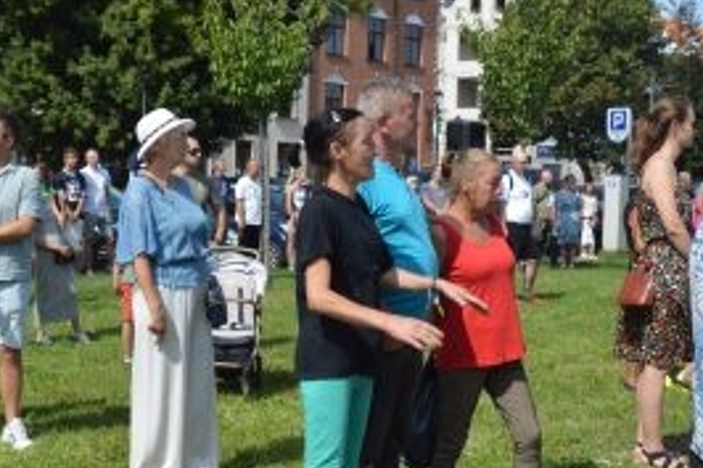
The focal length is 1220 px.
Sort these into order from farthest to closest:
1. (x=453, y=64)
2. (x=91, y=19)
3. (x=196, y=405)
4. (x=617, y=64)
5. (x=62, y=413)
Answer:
(x=453, y=64), (x=617, y=64), (x=91, y=19), (x=62, y=413), (x=196, y=405)

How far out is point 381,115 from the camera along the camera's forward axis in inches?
189

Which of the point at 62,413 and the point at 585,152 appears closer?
the point at 62,413

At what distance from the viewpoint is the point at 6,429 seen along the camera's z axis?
7.59 metres

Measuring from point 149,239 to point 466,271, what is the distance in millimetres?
1808

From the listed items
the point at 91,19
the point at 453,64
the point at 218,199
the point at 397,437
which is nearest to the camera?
the point at 397,437

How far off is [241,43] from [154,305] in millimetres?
16321

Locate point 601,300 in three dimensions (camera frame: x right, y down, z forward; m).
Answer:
(3.58, 0.96, 17.61)

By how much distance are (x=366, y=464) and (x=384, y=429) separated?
0.17m

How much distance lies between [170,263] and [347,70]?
49054 millimetres

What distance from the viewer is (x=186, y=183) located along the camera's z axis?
6.95 metres

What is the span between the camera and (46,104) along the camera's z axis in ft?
113

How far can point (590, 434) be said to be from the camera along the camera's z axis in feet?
27.3

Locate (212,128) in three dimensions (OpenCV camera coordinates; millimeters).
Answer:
(-4057, -3072, 35809)

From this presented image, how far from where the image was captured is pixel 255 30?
2249 centimetres

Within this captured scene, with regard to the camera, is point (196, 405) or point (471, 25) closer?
point (196, 405)

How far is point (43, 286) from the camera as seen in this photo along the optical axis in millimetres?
11445

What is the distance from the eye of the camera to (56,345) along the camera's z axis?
11709 millimetres

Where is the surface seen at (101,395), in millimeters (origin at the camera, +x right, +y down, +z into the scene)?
(-1921, 1239, 9290)

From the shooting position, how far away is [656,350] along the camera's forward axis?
700cm

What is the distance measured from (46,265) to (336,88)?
144 ft

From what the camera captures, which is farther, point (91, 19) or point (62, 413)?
point (91, 19)

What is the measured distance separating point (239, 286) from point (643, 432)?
3223mm
